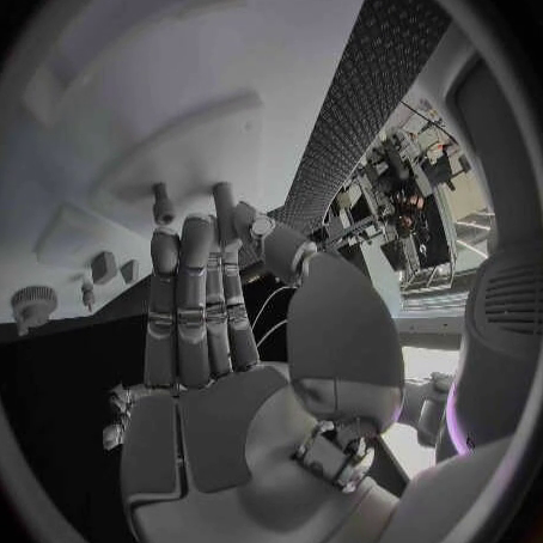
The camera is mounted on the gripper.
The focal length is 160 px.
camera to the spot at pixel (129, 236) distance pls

approx. 10.6 cm

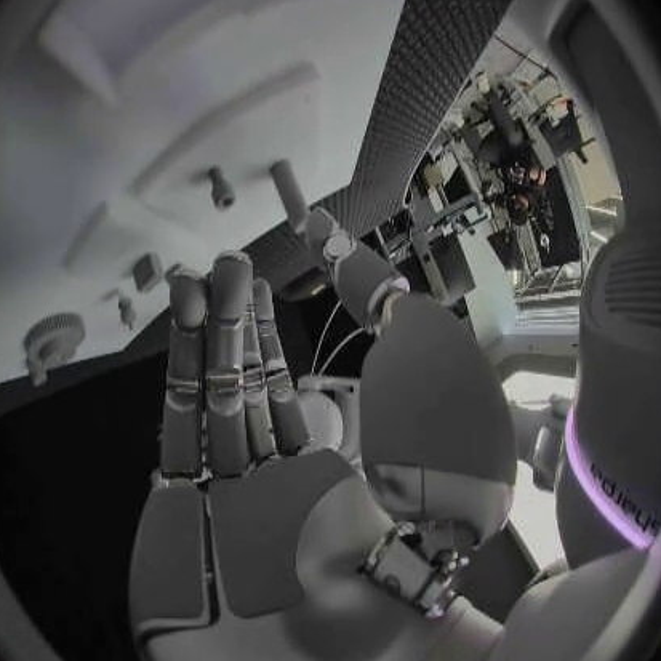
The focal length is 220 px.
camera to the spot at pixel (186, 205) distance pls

approx. 11.7 cm

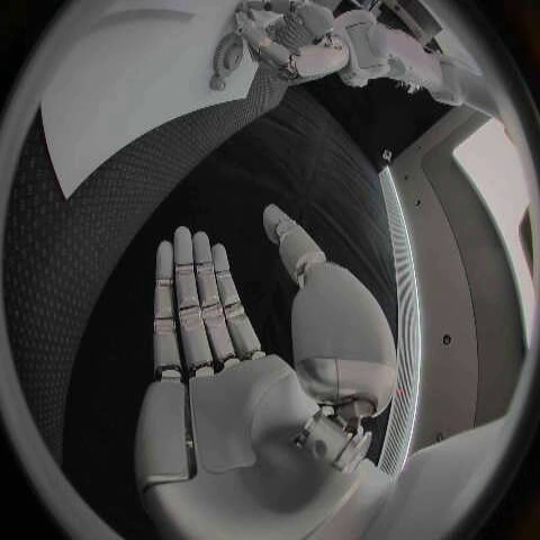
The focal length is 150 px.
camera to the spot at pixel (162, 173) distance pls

approx. 20.3 cm

